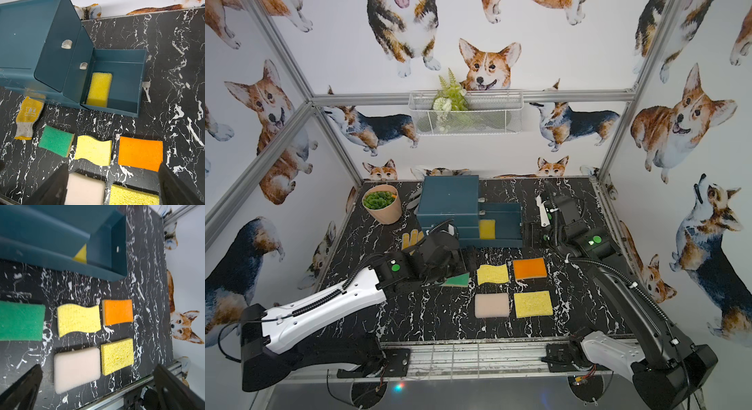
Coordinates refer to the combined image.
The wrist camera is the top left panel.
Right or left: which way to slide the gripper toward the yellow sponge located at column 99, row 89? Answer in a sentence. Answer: With the gripper as reference, the yellow sponge located at column 99, row 89 sits to the left.
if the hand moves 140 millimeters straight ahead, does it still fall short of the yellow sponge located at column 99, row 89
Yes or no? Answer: Yes.
